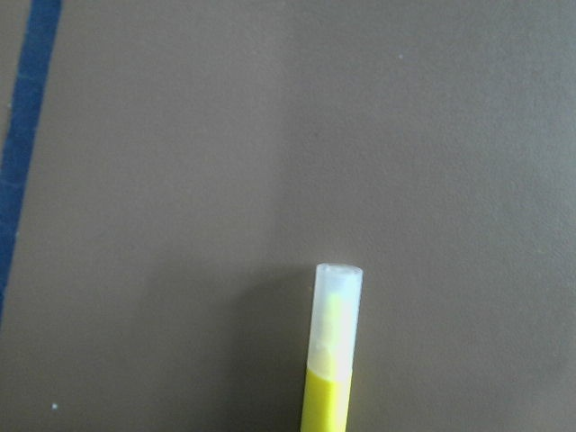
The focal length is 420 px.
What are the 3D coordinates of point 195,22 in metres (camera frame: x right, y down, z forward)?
(-0.030, -0.063, 0.136)

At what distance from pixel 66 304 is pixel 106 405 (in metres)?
0.039

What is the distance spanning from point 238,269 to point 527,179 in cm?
10.5

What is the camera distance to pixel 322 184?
0.142 metres

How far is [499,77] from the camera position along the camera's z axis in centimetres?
14.0

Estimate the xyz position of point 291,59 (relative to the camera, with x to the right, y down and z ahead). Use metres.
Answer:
(0.001, -0.051, 0.138)

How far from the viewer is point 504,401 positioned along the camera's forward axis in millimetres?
153

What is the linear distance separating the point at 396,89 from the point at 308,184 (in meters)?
0.043

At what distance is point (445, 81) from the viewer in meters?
0.140

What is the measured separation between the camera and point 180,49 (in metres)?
0.136

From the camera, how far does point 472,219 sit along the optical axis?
0.476 ft

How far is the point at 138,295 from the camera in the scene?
5.71 inches

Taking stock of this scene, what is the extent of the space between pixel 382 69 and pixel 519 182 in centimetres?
6.1

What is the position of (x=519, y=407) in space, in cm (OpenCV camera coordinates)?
(8.5, 7.1, 15.3)

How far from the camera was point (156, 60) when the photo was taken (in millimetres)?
137

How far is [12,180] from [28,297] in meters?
0.041

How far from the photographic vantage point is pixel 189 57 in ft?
0.449

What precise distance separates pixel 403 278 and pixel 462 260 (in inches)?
0.85
